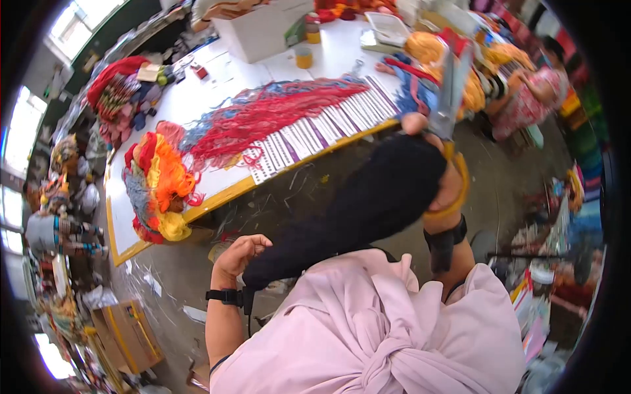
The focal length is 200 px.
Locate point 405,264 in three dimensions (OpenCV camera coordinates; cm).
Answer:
(24.4, 16.3, 44.8)

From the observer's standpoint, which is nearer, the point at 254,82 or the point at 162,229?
the point at 162,229

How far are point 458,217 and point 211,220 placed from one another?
4.930ft

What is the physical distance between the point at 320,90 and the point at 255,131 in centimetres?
32.4

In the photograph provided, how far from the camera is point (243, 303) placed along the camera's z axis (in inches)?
15.88

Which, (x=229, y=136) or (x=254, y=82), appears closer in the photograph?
(x=229, y=136)

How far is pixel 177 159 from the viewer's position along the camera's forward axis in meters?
0.77

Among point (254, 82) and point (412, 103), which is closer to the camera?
point (412, 103)

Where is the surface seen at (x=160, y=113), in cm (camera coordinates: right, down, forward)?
(-89.2, -51.5, 89.5)

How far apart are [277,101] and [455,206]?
77.3 cm

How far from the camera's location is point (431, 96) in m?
0.72

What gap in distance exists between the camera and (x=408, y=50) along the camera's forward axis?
71.9cm

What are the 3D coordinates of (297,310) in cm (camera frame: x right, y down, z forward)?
(-1.5, 15.7, 25.5)

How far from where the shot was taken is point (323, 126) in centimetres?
74.1

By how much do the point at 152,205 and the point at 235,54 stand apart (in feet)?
2.95

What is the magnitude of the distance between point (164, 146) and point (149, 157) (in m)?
0.10

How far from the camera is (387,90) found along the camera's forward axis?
0.75m

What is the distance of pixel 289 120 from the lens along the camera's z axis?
756 mm

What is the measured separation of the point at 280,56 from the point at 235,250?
983 millimetres

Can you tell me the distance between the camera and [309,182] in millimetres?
1356

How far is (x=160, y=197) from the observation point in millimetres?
661
